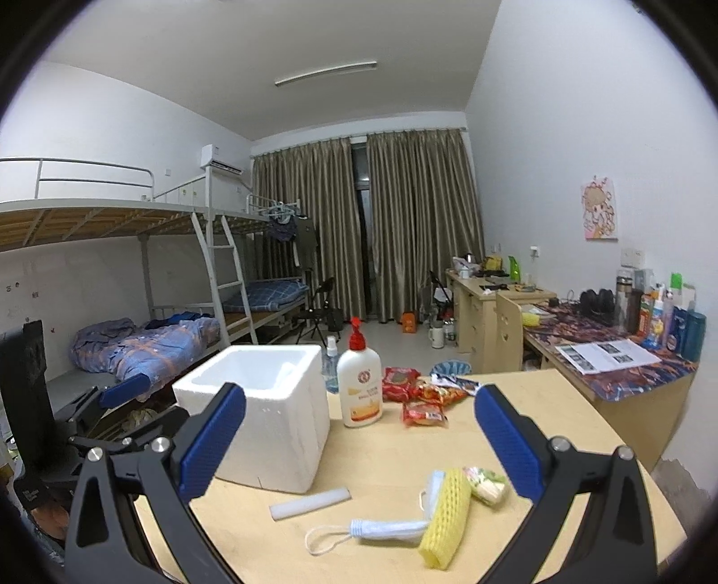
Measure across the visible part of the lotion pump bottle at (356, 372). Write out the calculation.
Physical size ~ 7.5 cm
Edge pixels: (336, 372), (382, 372)
Size in pixels = 382 - 336 = 46 px
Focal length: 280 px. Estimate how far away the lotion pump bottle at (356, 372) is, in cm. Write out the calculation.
Depth = focal length * physical size / size in pixels = 280 * 7.5 / 46 = 45.7 cm
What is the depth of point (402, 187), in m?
3.268
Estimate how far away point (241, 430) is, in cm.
27.1
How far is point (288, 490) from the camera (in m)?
0.289
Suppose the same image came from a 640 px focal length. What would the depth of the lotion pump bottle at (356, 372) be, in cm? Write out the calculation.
Depth = focal length * physical size / size in pixels = 640 * 7.5 / 46 = 104.3 cm
